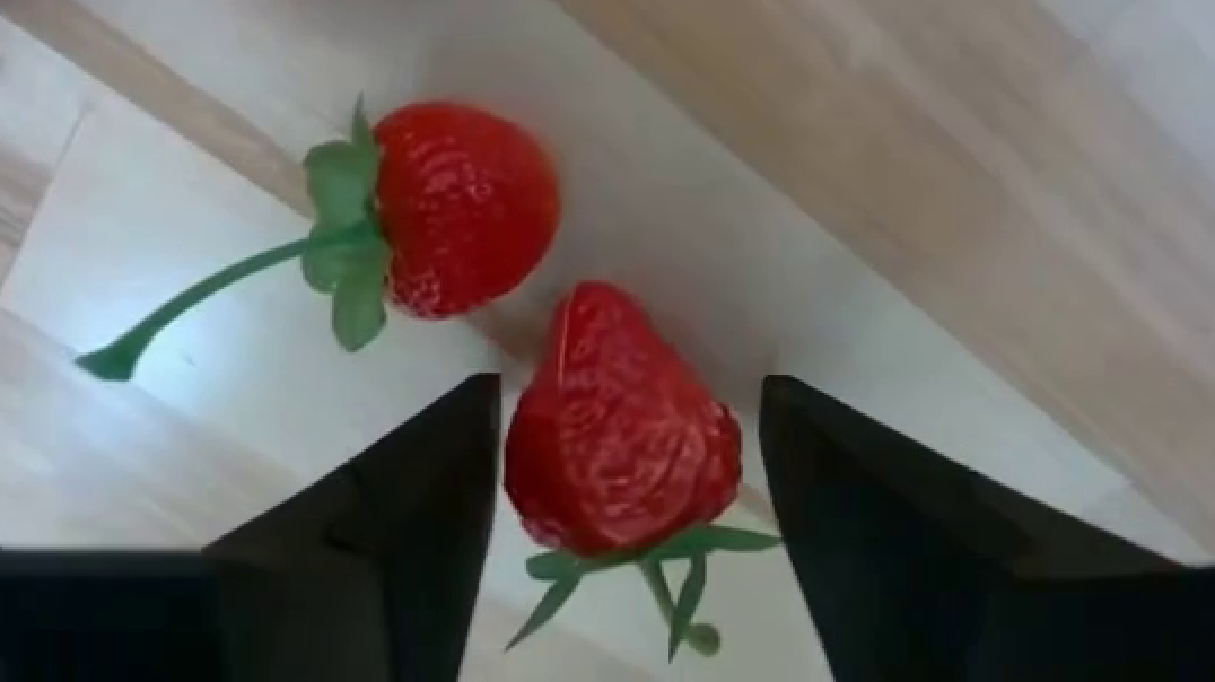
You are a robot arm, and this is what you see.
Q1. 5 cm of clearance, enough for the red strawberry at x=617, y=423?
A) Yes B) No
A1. A

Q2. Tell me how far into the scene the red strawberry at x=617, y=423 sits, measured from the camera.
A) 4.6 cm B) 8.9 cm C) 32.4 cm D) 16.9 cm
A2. B

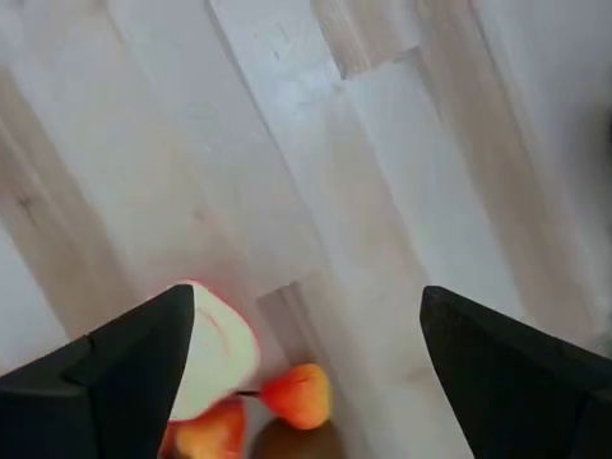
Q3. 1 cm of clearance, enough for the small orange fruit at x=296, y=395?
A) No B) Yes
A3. A

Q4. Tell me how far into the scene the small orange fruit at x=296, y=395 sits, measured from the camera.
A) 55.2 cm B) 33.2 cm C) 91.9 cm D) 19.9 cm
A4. D

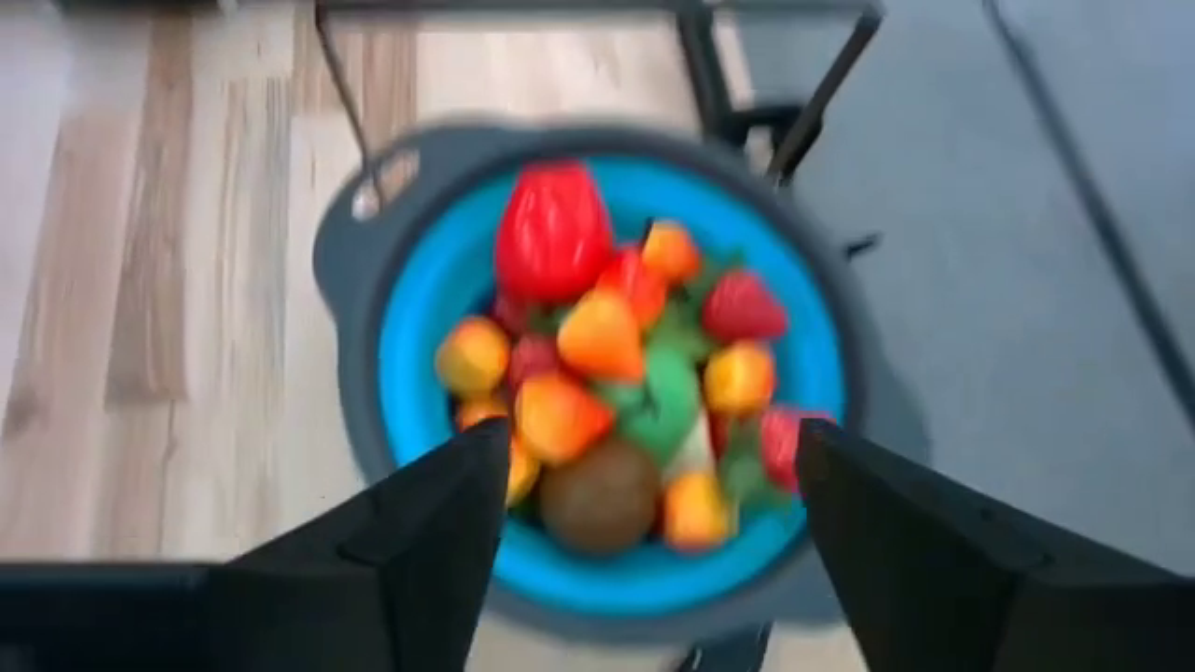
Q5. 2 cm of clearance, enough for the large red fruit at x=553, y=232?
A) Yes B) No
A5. B

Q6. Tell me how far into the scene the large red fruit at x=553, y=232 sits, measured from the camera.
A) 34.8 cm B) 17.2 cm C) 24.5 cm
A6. C

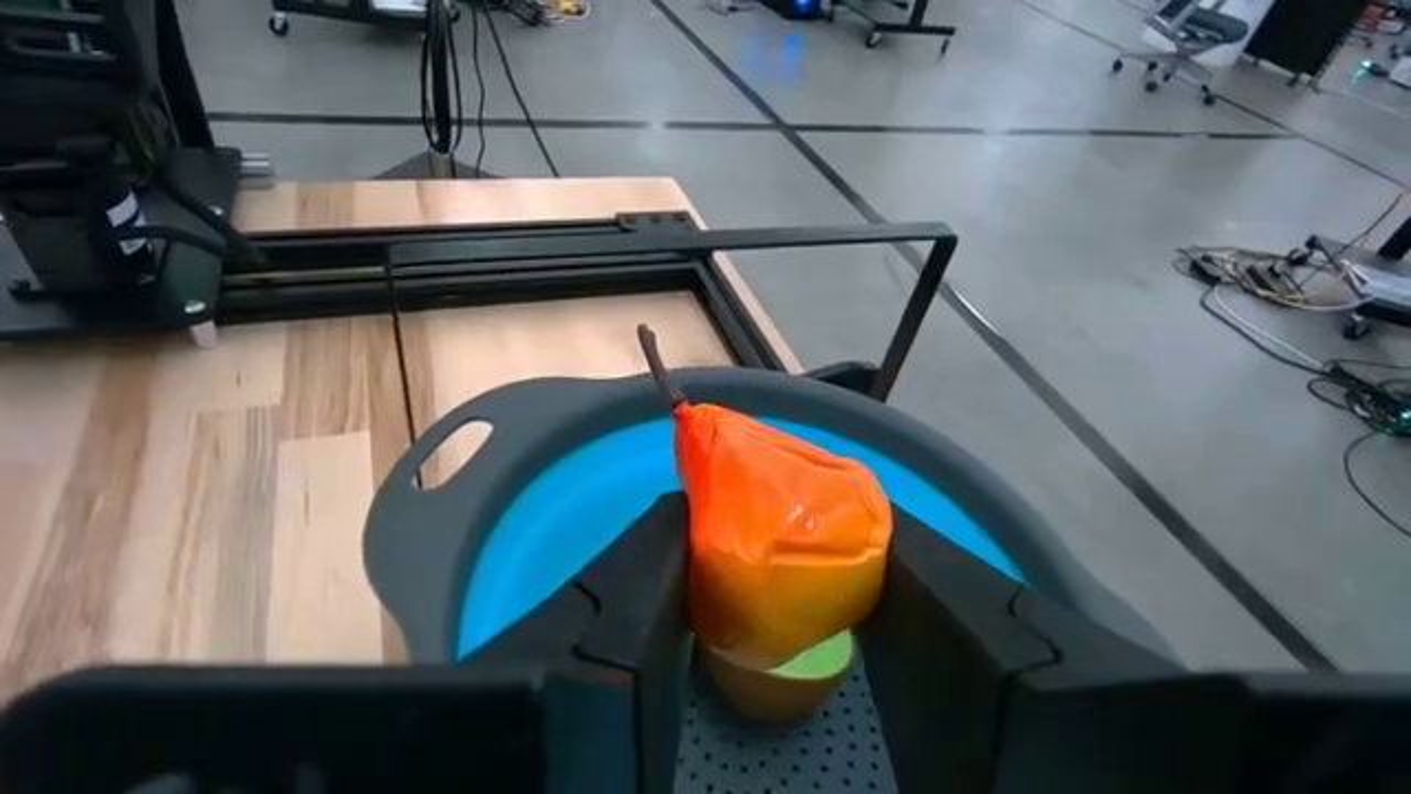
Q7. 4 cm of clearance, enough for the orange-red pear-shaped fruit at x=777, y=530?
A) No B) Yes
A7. B

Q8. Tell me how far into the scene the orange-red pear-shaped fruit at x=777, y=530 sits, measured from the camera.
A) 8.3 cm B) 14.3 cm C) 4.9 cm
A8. A

